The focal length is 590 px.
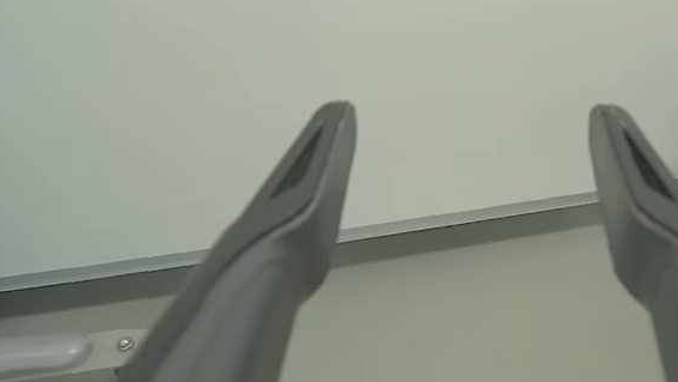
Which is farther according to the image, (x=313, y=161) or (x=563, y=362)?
(x=563, y=362)

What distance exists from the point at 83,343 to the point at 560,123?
572mm

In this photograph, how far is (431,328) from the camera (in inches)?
28.44

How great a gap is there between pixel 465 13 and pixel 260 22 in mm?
216

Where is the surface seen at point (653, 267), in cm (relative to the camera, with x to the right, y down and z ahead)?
(4.4, 1.1, 7.8)

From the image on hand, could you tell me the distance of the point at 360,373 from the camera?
0.689 metres

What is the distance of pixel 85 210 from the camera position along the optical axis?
708 millimetres

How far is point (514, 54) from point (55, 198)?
524 millimetres

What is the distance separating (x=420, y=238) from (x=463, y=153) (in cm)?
17.8

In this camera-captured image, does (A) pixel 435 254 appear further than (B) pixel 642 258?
Yes

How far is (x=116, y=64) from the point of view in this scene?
61.1 cm

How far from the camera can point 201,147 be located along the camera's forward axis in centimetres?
67.5

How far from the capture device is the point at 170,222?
0.728 metres

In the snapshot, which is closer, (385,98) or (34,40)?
(34,40)

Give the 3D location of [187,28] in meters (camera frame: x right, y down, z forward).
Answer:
(-0.148, -0.160, 0.595)

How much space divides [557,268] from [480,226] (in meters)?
0.128

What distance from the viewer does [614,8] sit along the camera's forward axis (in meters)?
0.619

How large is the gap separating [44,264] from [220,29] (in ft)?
1.140

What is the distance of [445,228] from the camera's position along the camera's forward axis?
2.820 ft

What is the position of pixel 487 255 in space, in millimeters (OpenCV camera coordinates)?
(203, 90, 807)

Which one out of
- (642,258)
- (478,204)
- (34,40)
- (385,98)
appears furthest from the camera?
(478,204)

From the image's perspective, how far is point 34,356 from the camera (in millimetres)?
649

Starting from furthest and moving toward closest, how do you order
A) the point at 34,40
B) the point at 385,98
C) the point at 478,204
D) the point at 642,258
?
the point at 478,204, the point at 385,98, the point at 34,40, the point at 642,258
